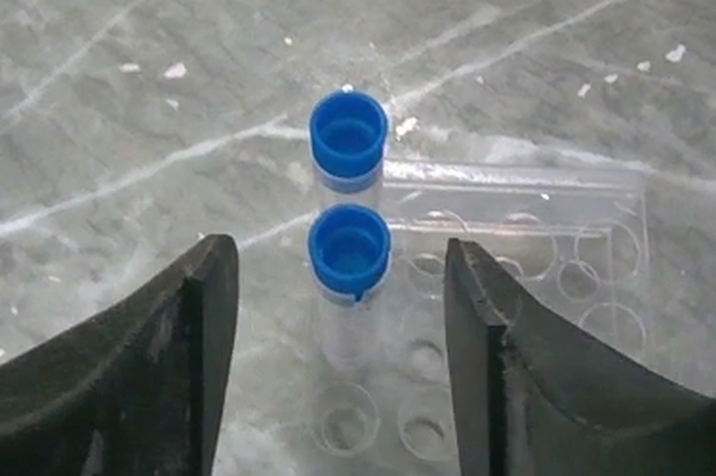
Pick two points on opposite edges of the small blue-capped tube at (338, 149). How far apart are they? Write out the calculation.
Real span ≈ 1.2 cm
Edges: (313, 149), (383, 149)
Span in the image = 383 − 313 = 70 px
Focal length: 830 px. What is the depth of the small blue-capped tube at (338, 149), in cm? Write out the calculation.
Distance = focal length × real span ÷ span in the image = 830 × 1.2 ÷ 70 = 14.2 cm
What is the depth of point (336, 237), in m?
0.13
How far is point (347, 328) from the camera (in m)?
0.20
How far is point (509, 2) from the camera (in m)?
0.25
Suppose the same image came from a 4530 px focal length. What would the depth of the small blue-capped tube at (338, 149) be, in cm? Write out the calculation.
Distance = focal length × real span ÷ span in the image = 4530 × 1.2 ÷ 70 = 77.7 cm
